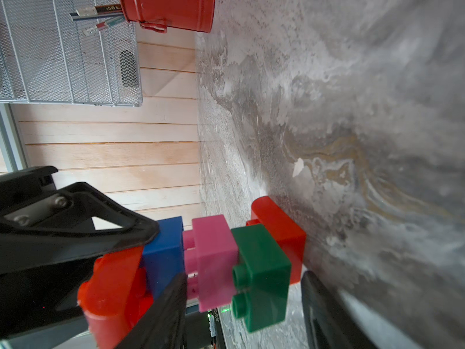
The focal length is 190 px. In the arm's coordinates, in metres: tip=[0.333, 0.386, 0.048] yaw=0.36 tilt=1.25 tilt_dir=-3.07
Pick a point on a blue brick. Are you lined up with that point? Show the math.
Blue brick: at (163, 241)
Spot straight below the gripper: (295, 270)
Gap right in the picture ~ -0.024 m
Gap up in the picture ~ 0.015 m
Picture right, in the arm's axes = (cos(yaw), sin(yaw)) = (cos(0.36), sin(0.36)) = (0.936, 0.352)
Picture up, in the arm's axes = (-sin(yaw), cos(yaw)) = (-0.352, 0.936)
Move = gap right * picture right + gap up * picture up = -0.024 * (0.936, 0.352) + 0.015 * (-0.352, 0.936) = (-0.028, 0.006) m
Target = tip + move = (0.333, 0.386) + (-0.028, 0.006) = (0.305, 0.392) m
Length of the move = sqrt((-0.028)**2 + 0.006**2) = 0.029 m
Lined up (within 0.02 m)? 0.029 >= 0.02, so no
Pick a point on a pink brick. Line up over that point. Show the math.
Pink brick: at (214, 256)
Spot straight below the gripper: (295, 270)
Gap right in the picture ~ 0.004 m
Gap up in the picture ~ 0.020 m
Picture right, in the arm's axes = (cos(yaw), sin(yaw)) = (cos(0.36), sin(0.36)) = (0.936, 0.352)
Picture up, in the arm's axes = (-sin(yaw), cos(yaw)) = (-0.352, 0.936)
Move = gap right * picture right + gap up * picture up = 0.004 * (0.936, 0.352) + 0.020 * (-0.352, 0.936) = (-0.003, 0.020) m
Target = tip + move = (0.333, 0.386) + (-0.003, 0.020) = (0.330, 0.406) m
Length of the move = sqrt((-0.003)**2 + 0.020**2) = 0.02022 m
Already lined up (within 0.02 m)? 0.02022 >= 0.02, so no
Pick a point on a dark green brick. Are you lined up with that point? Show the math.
Dark green brick: at (261, 278)
Spot straight below the gripper: (295, 270)
Gap right in the picture ~ 0.018 m, ignoring height (the point only appears left of the landing spot because of the viewpoint)
Gap up in the picture ~ 0.016 m, ignoring height (the point only appears below the landing spot because of the viewpoint)
Picture right, in the arm's axes = (cos(yaw), sin(yaw)) = (cos(0.36), sin(0.36)) = (0.936, 0.352)
Picture up, in the arm's axes = (-sin(yaw), cos(yaw)) = (-0.352, 0.936)
Move = gap right * picture right + gap up * picture up = 0.018 * (0.936, 0.352) + 0.016 * (-0.352, 0.936) = (0.011, 0.021) m
Target = tip + move = (0.333, 0.386) + (0.011, 0.021) = (0.344, 0.407) m
Length of the move = sqrt(0.011**2 + 0.021**2) = 0.024 m
Lined up (within 0.02 m)? 0.024 >= 0.02, so no
